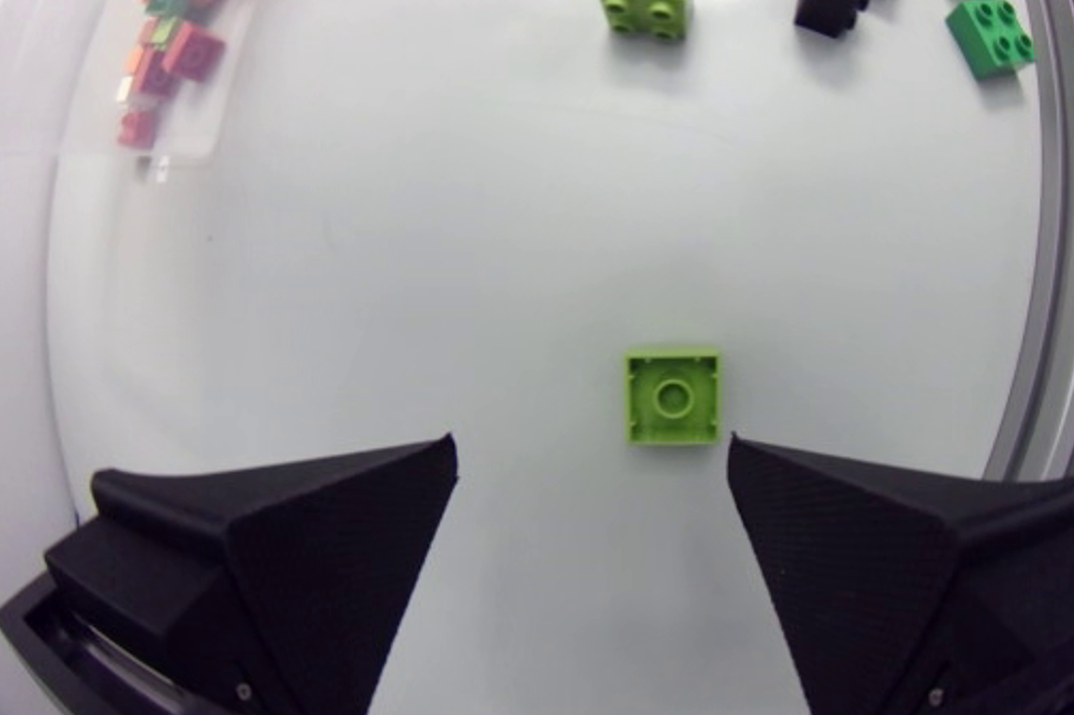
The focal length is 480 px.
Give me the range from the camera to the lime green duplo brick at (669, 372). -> 16.3 cm
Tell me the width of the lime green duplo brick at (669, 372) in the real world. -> 3.2 cm
